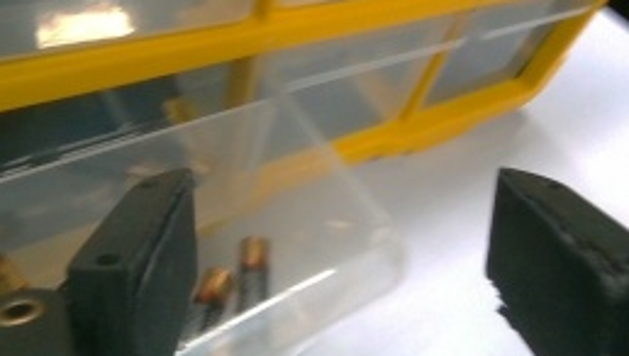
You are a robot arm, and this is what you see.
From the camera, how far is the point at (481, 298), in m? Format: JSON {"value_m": 0.287}
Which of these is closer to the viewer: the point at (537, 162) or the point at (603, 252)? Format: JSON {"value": "point at (603, 252)"}
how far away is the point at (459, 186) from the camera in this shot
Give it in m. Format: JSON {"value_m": 0.336}
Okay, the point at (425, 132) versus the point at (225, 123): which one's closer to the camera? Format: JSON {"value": "point at (225, 123)"}
